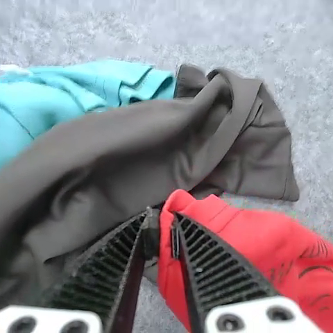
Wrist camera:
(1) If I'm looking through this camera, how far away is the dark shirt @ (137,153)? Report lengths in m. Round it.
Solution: 0.21 m
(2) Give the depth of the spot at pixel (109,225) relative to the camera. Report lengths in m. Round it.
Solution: 0.21 m
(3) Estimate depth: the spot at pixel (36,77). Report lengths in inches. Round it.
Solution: 9 in
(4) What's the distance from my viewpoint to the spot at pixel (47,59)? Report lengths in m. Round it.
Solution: 0.28 m
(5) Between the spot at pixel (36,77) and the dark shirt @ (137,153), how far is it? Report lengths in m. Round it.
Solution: 0.09 m
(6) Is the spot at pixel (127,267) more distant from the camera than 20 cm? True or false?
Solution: false
